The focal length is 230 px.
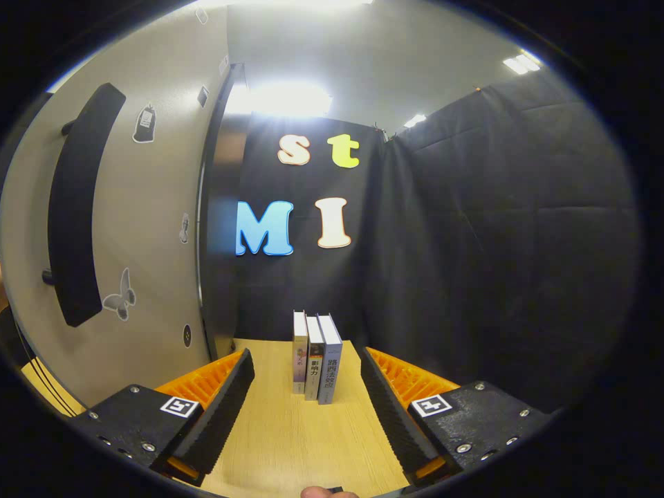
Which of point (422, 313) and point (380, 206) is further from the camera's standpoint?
point (380, 206)

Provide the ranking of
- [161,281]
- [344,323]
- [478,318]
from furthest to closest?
[344,323]
[478,318]
[161,281]

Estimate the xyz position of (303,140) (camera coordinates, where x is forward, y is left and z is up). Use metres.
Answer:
(1.146, 0.147, 0.730)

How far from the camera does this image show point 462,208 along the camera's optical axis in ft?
2.42

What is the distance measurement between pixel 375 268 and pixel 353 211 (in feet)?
1.11

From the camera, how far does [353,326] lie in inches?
38.87

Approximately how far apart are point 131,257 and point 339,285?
0.91 m

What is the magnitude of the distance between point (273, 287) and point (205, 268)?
59.7 centimetres

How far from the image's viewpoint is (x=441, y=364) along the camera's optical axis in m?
0.64

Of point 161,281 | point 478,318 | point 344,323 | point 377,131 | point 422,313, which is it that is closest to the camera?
point 161,281

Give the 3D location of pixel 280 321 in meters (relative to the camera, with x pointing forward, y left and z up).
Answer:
(0.906, 0.223, -0.367)

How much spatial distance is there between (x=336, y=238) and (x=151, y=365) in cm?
94.7

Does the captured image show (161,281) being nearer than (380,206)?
Yes

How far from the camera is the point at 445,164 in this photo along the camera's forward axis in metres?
0.82

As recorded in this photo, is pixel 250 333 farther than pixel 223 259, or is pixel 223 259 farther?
pixel 250 333

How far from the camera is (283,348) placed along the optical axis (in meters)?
0.66

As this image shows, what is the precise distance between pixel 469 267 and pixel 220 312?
0.79 m

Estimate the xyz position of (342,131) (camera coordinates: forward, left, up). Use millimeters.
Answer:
(1226, -85, 848)

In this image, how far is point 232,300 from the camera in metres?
0.60

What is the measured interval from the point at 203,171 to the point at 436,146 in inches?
39.21

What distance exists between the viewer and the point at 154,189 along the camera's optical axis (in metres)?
0.17

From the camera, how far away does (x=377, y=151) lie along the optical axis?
1.23m

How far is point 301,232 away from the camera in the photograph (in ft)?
3.32
